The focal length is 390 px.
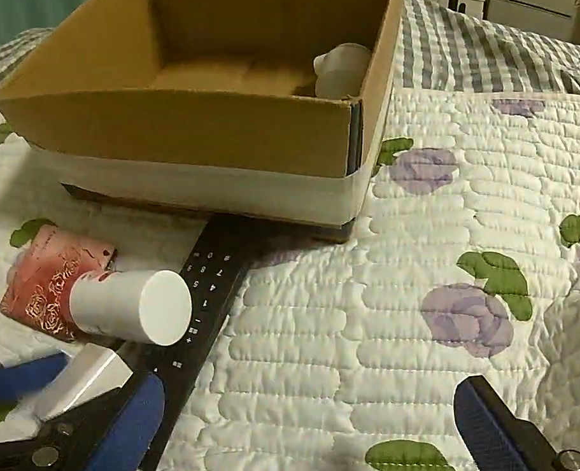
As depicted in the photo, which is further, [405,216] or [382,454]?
[405,216]

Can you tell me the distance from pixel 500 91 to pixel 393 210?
0.164 m

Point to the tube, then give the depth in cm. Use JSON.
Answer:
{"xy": [133, 308], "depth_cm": 15.8}

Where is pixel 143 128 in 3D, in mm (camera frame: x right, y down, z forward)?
(-67, -50, 167)

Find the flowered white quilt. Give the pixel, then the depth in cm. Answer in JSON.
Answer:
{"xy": [534, 286], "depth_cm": 17.8}

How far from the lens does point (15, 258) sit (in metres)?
0.228

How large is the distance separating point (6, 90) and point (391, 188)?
9.89 inches

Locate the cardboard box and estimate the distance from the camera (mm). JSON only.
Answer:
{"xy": [209, 133], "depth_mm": 162}

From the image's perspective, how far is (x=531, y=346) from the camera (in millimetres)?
157

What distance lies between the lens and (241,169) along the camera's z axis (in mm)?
178

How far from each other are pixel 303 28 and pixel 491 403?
30.0cm

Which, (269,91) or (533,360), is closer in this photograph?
(533,360)

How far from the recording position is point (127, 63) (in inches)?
11.32

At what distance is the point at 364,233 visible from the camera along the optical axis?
0.217 metres

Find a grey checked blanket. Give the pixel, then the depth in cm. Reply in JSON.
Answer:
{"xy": [502, 44], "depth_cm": 30.8}

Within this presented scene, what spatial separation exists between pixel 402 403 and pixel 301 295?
0.238ft

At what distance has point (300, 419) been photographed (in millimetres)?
156

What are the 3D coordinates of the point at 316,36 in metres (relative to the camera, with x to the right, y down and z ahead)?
(0.020, -0.165, 0.295)

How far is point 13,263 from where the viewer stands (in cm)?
22.5

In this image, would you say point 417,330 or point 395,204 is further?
point 395,204

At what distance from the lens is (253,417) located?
0.523 feet

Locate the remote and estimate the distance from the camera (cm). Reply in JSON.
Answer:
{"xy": [203, 311], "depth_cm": 18.8}

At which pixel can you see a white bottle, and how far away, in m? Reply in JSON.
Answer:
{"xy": [340, 69], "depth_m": 0.248}
